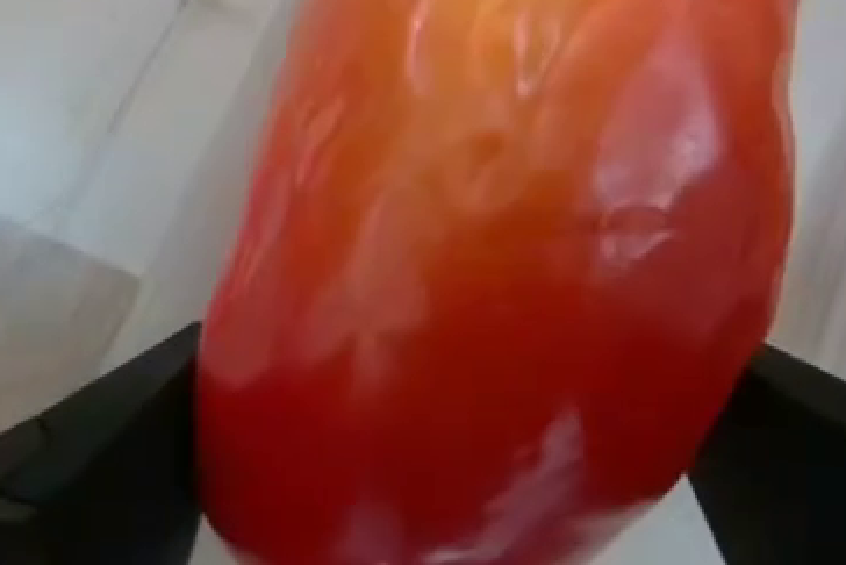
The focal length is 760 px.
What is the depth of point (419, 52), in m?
0.070
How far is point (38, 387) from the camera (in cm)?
11.4
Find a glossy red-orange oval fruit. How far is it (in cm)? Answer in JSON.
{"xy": [500, 147], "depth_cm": 6.8}
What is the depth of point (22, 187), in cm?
11.5
